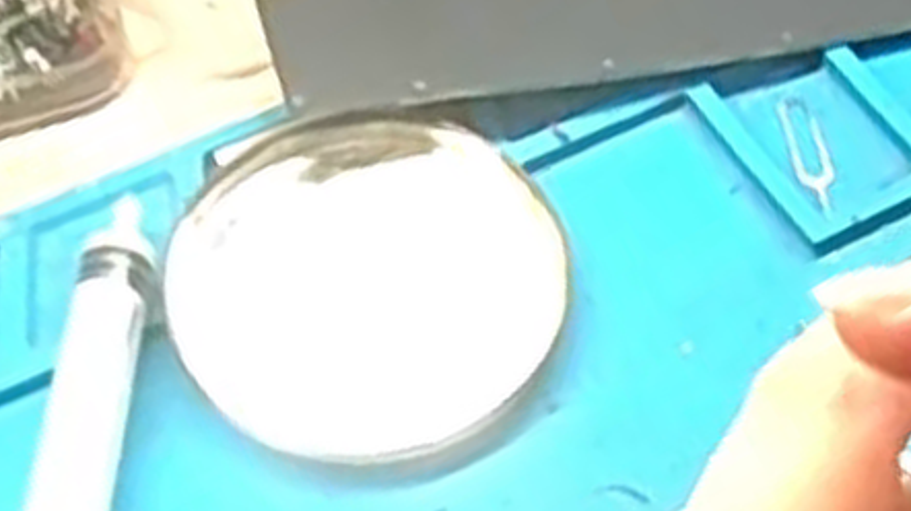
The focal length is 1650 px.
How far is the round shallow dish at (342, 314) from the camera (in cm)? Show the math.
Opposite edges: (163, 290), (570, 290)
True size ~ 7.8 cm
Size in pixels = 570 - 163 = 407 px
Distance = focal length * true size / size in pixels = 1650 * 7.8 / 407 = 31.6 cm
